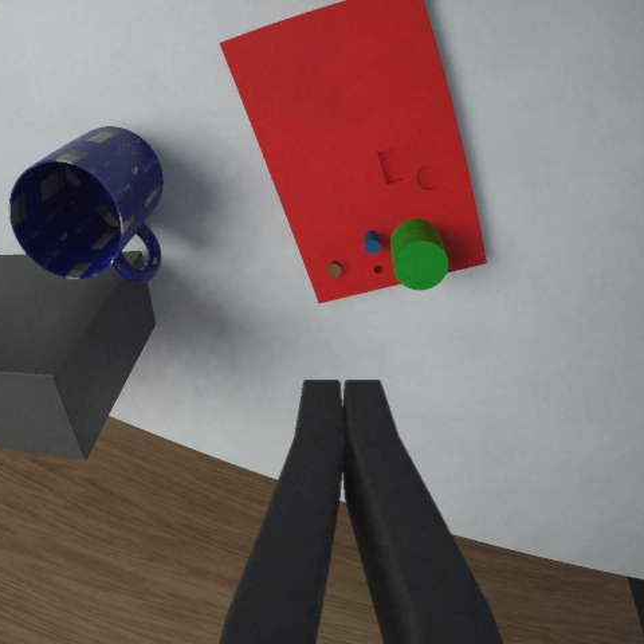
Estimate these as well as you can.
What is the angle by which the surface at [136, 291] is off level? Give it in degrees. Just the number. 90
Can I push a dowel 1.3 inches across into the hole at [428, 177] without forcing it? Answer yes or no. No.
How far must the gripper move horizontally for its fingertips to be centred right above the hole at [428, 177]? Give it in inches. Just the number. 2.2
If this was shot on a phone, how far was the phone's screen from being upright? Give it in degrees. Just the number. 56
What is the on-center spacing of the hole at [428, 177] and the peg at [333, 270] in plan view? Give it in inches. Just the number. 3.7
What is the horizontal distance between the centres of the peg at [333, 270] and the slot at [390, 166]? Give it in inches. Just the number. 3.4
